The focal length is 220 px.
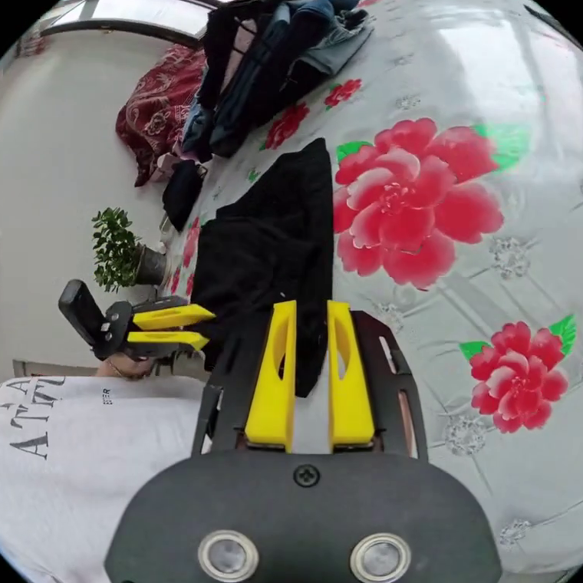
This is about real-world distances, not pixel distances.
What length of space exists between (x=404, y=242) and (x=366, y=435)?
17.7cm

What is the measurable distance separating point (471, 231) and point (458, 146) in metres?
0.10

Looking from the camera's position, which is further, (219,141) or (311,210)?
(219,141)

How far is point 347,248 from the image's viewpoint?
9.15 inches

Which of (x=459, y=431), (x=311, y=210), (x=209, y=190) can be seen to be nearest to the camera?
(x=459, y=431)

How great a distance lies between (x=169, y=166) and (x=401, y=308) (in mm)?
1380

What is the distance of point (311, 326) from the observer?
24.1 centimetres

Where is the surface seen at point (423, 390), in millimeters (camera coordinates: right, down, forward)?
(107, 79, 143)

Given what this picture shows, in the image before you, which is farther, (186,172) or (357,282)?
(186,172)

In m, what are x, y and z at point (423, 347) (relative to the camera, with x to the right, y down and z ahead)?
(0.109, 0.044, 0.153)

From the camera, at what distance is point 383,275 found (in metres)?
0.20

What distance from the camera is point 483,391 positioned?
0.11 m

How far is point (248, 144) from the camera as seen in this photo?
0.55 meters

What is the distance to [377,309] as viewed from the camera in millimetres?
193

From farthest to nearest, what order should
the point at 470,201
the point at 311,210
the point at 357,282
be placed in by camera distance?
the point at 311,210 > the point at 357,282 > the point at 470,201

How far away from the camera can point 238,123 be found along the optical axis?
1.561ft

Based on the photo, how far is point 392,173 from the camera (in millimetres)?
202

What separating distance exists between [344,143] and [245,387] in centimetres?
32.7

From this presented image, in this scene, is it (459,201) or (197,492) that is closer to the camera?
(197,492)

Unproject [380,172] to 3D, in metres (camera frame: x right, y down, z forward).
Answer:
(0.099, -0.137, 0.214)

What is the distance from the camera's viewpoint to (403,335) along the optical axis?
6.65 inches

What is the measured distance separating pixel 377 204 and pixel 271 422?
0.739 feet

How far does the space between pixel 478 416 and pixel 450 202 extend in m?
0.18
